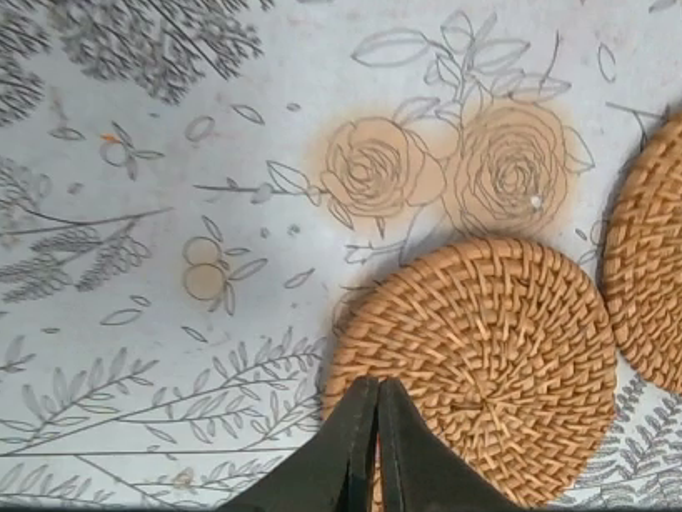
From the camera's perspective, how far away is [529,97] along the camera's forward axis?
7.12 inches

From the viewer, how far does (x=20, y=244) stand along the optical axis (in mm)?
155

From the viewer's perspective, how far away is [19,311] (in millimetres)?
157

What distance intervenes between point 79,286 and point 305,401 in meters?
0.066

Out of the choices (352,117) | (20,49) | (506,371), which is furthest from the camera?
(506,371)

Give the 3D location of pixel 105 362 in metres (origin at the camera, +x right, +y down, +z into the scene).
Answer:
(-0.058, 0.027, 0.165)

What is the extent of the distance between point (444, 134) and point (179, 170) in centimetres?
6.9

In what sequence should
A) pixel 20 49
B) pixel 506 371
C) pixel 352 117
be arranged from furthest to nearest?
pixel 506 371 → pixel 352 117 → pixel 20 49

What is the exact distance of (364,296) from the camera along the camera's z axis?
179 mm

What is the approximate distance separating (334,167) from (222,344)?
5.4cm

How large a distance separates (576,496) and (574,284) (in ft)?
0.261

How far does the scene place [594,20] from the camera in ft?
0.595

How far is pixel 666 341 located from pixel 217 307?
144mm

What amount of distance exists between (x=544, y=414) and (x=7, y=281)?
6.04 inches

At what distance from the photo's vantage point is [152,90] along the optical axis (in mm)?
156

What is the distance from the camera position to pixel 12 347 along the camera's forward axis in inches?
6.24

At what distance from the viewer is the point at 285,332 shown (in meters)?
0.176

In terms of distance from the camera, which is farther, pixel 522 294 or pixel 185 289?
pixel 522 294

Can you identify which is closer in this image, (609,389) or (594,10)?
(594,10)

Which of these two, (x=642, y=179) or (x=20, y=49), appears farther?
(x=642, y=179)

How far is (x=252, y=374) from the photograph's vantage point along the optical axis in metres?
0.175

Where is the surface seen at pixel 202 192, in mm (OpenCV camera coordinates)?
(-33, -15, 163)

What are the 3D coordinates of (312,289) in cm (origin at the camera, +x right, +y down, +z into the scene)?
(-0.7, 0.9, 17.5)
